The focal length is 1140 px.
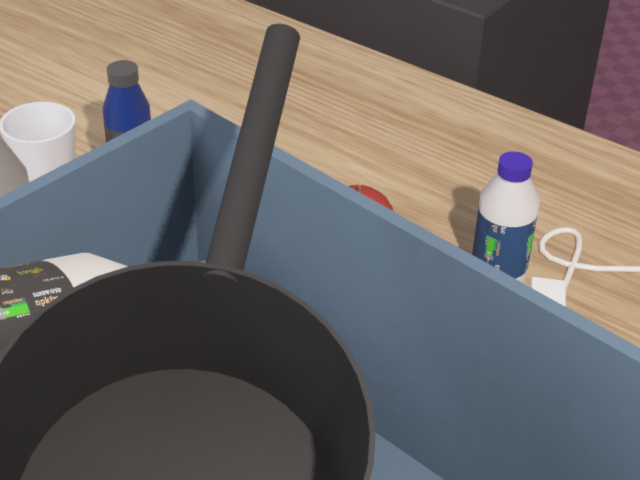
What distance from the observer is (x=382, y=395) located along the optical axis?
0.899 meters

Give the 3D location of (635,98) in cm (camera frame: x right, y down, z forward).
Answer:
(75.2, -33.7, 271.7)

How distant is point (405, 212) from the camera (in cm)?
116.5

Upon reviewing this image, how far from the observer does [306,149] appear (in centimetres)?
124.9

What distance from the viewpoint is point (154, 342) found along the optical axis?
2.248 feet

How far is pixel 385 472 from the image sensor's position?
0.899 meters

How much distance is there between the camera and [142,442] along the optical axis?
683mm

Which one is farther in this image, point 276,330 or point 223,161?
point 223,161

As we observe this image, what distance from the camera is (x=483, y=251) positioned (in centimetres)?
105.3

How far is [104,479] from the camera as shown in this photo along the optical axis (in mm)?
667

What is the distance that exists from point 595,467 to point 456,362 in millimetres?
120

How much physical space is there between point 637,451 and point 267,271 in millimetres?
336

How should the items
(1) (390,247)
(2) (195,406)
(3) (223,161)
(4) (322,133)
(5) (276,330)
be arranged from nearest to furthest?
(5) (276,330), (2) (195,406), (1) (390,247), (3) (223,161), (4) (322,133)

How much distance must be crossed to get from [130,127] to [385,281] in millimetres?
389

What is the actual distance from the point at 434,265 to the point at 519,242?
273 mm

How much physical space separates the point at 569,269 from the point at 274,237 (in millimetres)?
336

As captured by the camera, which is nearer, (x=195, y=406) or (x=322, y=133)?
(x=195, y=406)

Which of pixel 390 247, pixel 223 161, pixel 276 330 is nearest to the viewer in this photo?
pixel 276 330

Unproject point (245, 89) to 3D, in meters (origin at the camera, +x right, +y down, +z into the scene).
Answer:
(-0.088, -0.177, 1.342)

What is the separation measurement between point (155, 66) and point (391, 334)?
645 millimetres

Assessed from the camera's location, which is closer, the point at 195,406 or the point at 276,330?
the point at 276,330

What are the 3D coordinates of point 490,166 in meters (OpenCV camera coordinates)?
(0.184, -0.079, 1.232)

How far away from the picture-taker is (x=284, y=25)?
700 mm
